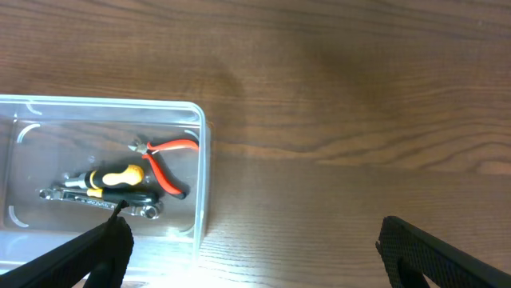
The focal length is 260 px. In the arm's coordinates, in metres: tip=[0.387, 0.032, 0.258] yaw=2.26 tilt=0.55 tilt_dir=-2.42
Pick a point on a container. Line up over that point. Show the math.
Container: at (68, 134)
Going straight down, the gripper lands at: (257, 191)
Offset right in the picture ≈ -0.277 m
Offset up in the picture ≈ 0.079 m
Picture right, in the arm's axes = (cos(yaw), sin(yaw)) = (cos(2.26), sin(2.26)) = (-0.636, 0.772)
Picture up, in the arm's axes = (-sin(yaw), cos(yaw)) = (-0.772, -0.636)
Move = offset right × picture right + offset up × picture up = -0.277 × (-0.636, 0.772) + 0.079 × (-0.772, -0.636) = (0.115, -0.264) m
Goal = tip + move = (0.387, 0.032) + (0.115, -0.264) = (0.502, -0.232) m
Distance to move = √(0.115² + (-0.264)²) = 0.288 m
Lined up before moving (within 0.02 m)? 0.288 ≥ 0.02, so no
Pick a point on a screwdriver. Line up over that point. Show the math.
Screwdriver: at (123, 176)
Going straight down, the gripper lands at: (257, 191)
Offset right in the picture ≈ -0.177 m
Offset up in the picture ≈ 0.020 m
Picture right, in the arm's axes = (cos(yaw), sin(yaw)) = (cos(2.26), sin(2.26)) = (-0.636, 0.772)
Picture up, in the arm's axes = (-sin(yaw), cos(yaw)) = (-0.772, -0.636)
Move = offset right × picture right + offset up × picture up = -0.177 × (-0.636, 0.772) + 0.020 × (-0.772, -0.636) = (0.097, -0.149) m
Goal = tip + move = (0.387, 0.032) + (0.097, -0.149) = (0.484, -0.117) m
Distance to move = √(0.097² + (-0.149)²) = 0.178 m
Lined up before moving (within 0.02 m)? 0.178 ≥ 0.02, so no
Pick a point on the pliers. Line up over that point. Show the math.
Pliers: at (140, 147)
Going straight down, the gripper lands at: (257, 191)
Offset right in the picture ≈ -0.167 m
Offset up in the picture ≈ 0.061 m
Picture right, in the arm's axes = (cos(yaw), sin(yaw)) = (cos(2.26), sin(2.26)) = (-0.636, 0.772)
Picture up, in the arm's axes = (-sin(yaw), cos(yaw)) = (-0.772, -0.636)
Move = offset right × picture right + offset up × picture up = -0.167 × (-0.636, 0.772) + 0.061 × (-0.772, -0.636) = (0.059, -0.168) m
Goal = tip + move = (0.387, 0.032) + (0.059, -0.168) = (0.446, -0.136) m
Distance to move = √(0.059² + (-0.168)²) = 0.178 m
Lined up before moving (within 0.02 m)? 0.178 ≥ 0.02, so no
